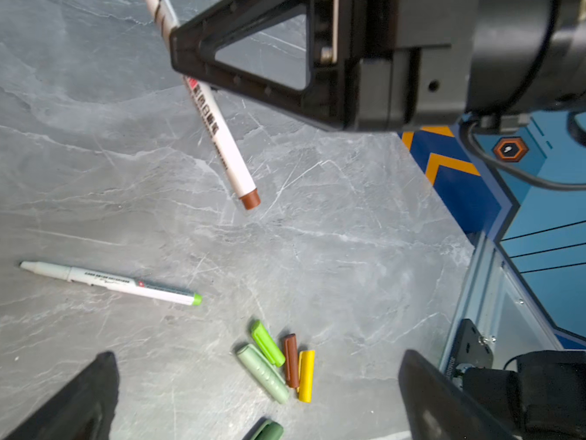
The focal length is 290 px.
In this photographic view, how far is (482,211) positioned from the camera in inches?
24.04

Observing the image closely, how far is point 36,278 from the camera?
188 millimetres

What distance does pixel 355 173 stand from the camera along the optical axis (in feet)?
1.446

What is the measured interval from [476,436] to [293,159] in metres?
0.323

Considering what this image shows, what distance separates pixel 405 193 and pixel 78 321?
471mm

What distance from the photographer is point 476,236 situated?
61.7cm

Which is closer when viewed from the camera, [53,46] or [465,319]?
[53,46]

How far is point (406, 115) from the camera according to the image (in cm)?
8.9

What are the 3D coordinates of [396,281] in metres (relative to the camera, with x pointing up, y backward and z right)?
(-0.077, -0.422, 0.138)

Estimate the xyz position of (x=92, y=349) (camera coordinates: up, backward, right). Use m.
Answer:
(-0.086, -0.198, -0.144)

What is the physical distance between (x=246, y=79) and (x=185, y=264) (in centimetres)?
18.2

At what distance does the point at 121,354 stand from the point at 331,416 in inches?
8.16

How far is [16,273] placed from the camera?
18.2 cm

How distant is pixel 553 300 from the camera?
24.66 inches

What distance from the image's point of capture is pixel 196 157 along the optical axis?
0.290 metres

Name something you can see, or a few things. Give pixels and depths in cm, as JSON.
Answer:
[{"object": "light-green-ended pen", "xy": [112, 282], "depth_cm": 20.7}, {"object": "pale green cap", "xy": [262, 374], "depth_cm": 26.2}]

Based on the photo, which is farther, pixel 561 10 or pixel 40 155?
pixel 40 155

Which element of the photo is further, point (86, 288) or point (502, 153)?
point (502, 153)
